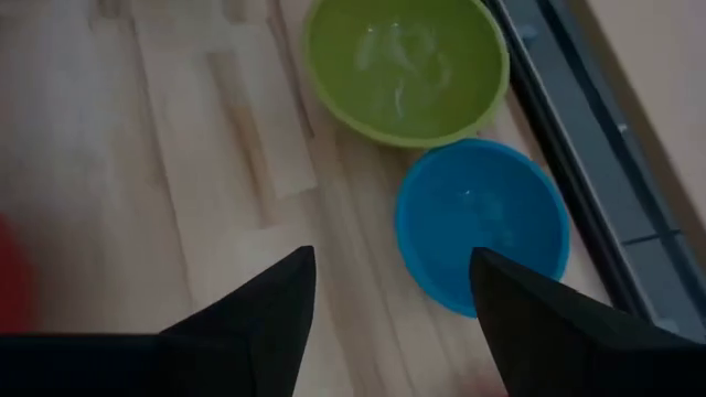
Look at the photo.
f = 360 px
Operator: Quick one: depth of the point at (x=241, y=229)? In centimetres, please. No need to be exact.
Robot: 34 cm
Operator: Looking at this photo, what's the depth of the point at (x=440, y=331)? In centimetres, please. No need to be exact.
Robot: 34 cm
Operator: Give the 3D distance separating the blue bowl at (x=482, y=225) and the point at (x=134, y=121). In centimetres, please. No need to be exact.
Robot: 36 cm
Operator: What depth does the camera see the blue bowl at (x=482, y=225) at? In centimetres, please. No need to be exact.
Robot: 35 cm
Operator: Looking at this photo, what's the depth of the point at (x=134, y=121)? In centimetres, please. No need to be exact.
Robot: 35 cm
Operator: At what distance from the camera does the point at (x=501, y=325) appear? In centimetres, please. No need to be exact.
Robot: 9 cm
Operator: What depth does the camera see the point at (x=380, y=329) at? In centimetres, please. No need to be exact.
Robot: 33 cm
